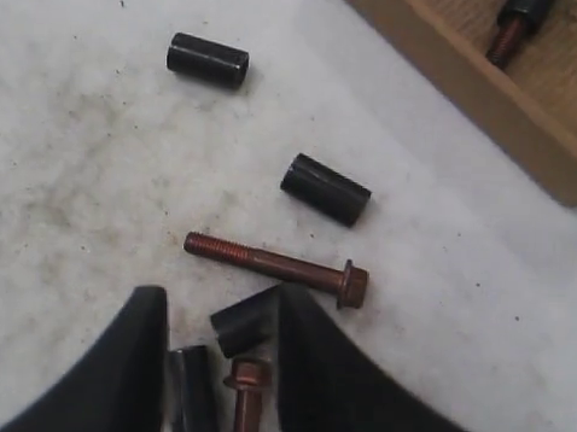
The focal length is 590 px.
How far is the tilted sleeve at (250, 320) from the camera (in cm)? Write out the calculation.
True size ≈ 1.7 cm
Endpoints: (241, 300), (261, 343)
Apparent size = √((261 - 241)² + (343 - 300)²) = 47 px
Depth = focal length × true size / apparent size = 590 × 1.7 / 47 = 21.3 cm
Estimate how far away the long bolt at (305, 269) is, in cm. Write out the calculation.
True size ≈ 6.6 cm
Endpoints: (209, 235), (365, 290)
Apparent size = √((365 - 209)² + (290 - 235)²) = 165 px
Depth = focal length × true size / apparent size = 590 × 6.6 / 165 = 23.6 cm
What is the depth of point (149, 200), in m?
0.26
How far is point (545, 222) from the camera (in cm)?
24.0
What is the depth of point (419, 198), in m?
0.25
